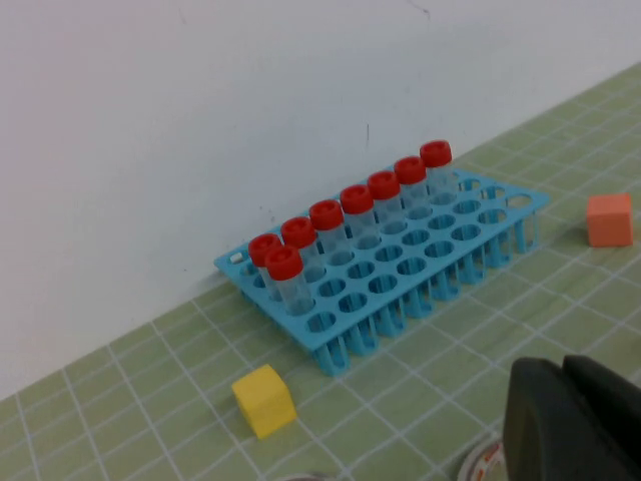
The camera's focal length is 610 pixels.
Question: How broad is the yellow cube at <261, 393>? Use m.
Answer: 0.040 m

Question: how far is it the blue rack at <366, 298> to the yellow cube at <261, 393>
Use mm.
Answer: 123 mm

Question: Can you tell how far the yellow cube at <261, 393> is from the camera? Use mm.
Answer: 486 mm

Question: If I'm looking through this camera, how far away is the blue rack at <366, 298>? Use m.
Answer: 0.536 m

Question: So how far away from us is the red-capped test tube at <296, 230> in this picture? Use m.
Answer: 0.541 m

